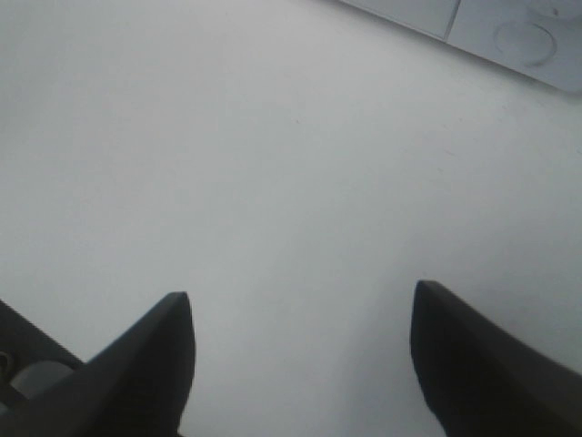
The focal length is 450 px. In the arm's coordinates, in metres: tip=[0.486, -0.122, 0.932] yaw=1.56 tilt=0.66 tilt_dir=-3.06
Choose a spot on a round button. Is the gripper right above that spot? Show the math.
Round button: at (524, 43)
Spot straight below the gripper: (304, 332)
Gap right in the picture ≈ 0.130 m
Gap up in the picture ≈ 0.160 m
Picture right, in the arm's axes = (cos(yaw), sin(yaw)) = (cos(1.56), sin(1.56)) = (0.011, 1.000)
Picture up, in the arm's axes = (-sin(yaw), cos(yaw)) = (-1.000, 0.011)
Move = gap right · picture right + gap up · picture up = 0.130 · (0.011, 1.000) + 0.160 · (-1.000, 0.011) = (-0.159, 0.132) m
Target = tip + move = (0.486, -0.122) + (-0.159, 0.132) = (0.327, 0.010) m
Distance to move = √((-0.159)² + 0.132²) = 0.207 m
Lined up (within 0.02 m)? 0.207 ≥ 0.02, so no
